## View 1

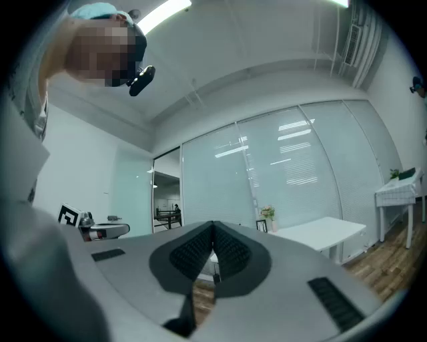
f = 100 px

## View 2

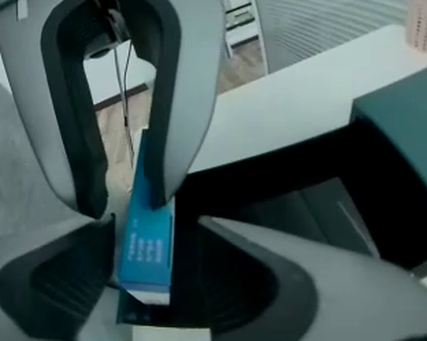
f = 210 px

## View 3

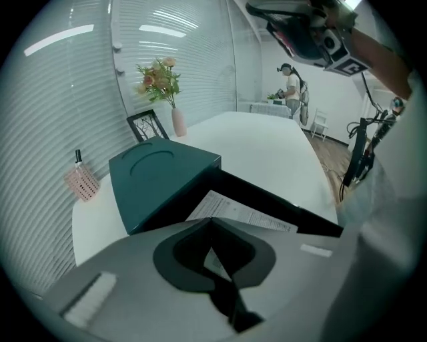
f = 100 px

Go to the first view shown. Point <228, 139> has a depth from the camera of 146 cm.
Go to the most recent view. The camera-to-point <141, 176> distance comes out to 14 cm.
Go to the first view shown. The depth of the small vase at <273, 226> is 89 cm.
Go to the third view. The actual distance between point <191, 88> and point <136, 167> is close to 57 cm.
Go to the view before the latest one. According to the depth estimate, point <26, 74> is 6 cm from the camera.
